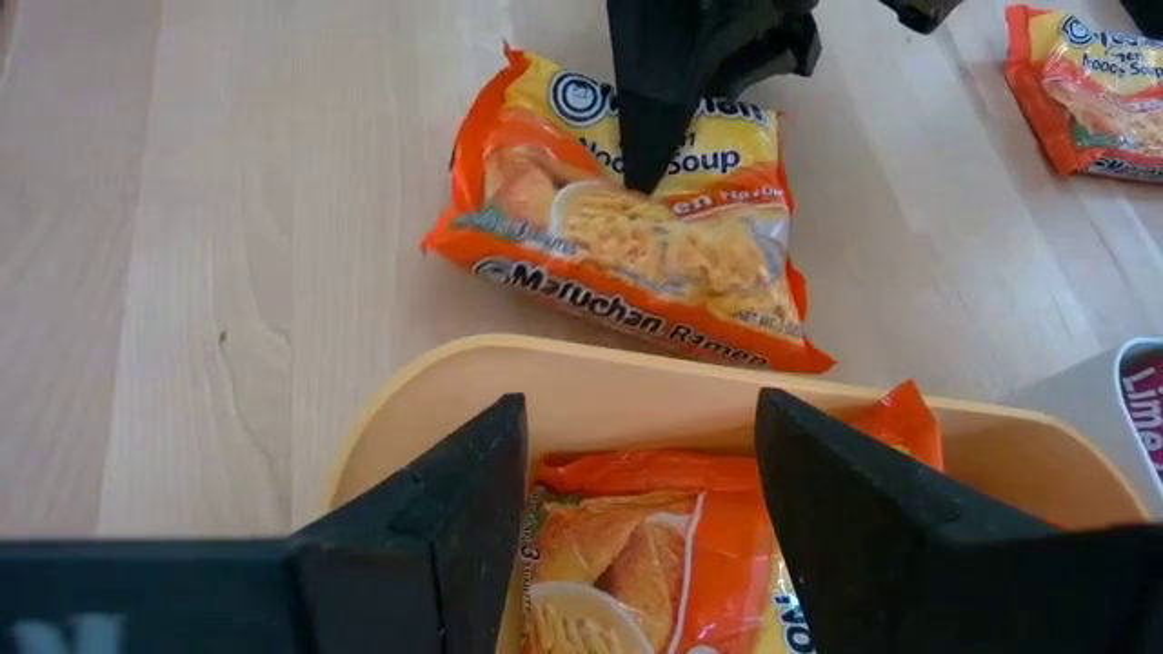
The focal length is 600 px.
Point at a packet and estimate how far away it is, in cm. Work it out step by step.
Position in the image: (664, 264)
Edges: (457, 144), (785, 250)
Size in the image = sqrt((785 - 457)^2 + (250 - 144)^2) = 345 px
True size ≈ 12.0 cm
Distance from the camera = focal length * true size / size in the image = 600 * 12.0 / 345 = 20.9 cm
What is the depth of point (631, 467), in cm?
15.8
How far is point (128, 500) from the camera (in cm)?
15.9
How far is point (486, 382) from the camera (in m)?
0.136
